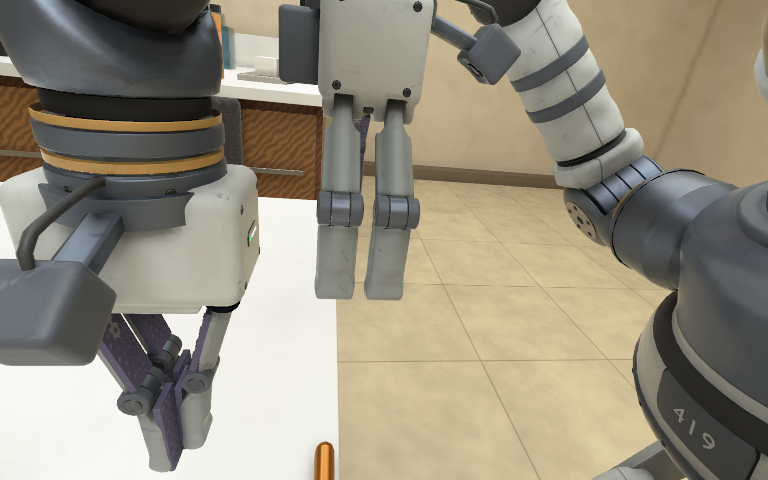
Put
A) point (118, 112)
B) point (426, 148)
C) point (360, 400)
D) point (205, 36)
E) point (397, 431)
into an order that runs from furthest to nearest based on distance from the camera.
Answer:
point (426, 148) → point (360, 400) → point (397, 431) → point (205, 36) → point (118, 112)

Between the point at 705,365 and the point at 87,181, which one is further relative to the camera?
the point at 705,365

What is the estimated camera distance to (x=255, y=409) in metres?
0.390

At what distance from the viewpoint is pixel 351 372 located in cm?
144.4

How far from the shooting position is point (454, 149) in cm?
425.6

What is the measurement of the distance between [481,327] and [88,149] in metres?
1.817

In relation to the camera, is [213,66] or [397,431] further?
[397,431]

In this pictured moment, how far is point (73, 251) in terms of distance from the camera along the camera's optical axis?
0.382 ft

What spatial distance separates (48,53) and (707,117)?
5404 millimetres

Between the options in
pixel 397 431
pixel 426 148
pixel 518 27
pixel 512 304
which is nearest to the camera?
pixel 518 27

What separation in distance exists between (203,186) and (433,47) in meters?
4.143

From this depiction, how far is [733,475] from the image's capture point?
1.020 ft

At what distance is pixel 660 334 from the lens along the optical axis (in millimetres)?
388

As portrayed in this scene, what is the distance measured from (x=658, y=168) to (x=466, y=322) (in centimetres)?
146.5

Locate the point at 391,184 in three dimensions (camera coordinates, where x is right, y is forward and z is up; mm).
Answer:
(3, 175, 26)

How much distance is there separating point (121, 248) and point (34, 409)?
0.360 meters

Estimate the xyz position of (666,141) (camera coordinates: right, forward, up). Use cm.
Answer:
(335.9, 447.0, 117.1)

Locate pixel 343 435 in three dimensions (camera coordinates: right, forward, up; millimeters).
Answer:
(-129, 1197, -623)

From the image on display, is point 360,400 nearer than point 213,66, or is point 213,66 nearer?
point 213,66

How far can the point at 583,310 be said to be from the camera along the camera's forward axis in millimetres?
2028

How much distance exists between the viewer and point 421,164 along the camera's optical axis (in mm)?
4283

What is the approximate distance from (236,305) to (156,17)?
11.9 cm

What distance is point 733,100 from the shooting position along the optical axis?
3749 millimetres
